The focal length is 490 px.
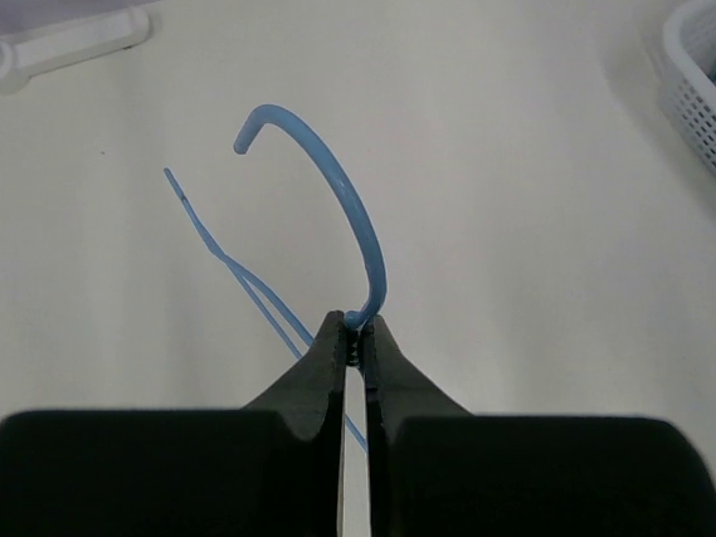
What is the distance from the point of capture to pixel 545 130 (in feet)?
1.659

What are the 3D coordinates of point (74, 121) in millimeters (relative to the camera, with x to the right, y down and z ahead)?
(-328, -171, 567)

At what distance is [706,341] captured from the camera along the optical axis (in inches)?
17.57

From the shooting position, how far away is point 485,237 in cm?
48.9

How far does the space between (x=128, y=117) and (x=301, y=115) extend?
0.201 meters

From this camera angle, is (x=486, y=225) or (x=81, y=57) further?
(x=81, y=57)

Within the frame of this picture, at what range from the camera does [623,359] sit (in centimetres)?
45.0

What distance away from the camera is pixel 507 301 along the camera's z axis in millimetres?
473

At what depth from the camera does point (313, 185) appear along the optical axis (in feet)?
1.705

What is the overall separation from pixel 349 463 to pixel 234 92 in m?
0.552

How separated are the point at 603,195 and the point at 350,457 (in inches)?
19.31

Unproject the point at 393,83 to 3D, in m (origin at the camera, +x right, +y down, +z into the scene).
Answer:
(0.039, -0.203, 0.535)

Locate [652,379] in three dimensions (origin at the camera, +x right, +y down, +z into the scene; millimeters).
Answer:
(272, 102, 444)

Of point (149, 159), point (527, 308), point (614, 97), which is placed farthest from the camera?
point (149, 159)

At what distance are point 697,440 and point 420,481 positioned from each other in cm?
51.5

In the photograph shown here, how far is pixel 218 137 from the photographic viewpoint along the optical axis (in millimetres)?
544

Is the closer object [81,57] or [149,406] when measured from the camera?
[149,406]

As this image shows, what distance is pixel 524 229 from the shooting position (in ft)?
1.595

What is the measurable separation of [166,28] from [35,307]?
35.2 cm

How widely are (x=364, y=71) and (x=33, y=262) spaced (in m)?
0.418

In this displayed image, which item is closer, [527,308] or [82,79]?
[527,308]

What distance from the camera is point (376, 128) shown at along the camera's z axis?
526 mm

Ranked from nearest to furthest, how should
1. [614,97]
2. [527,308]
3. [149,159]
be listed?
[527,308] < [614,97] < [149,159]
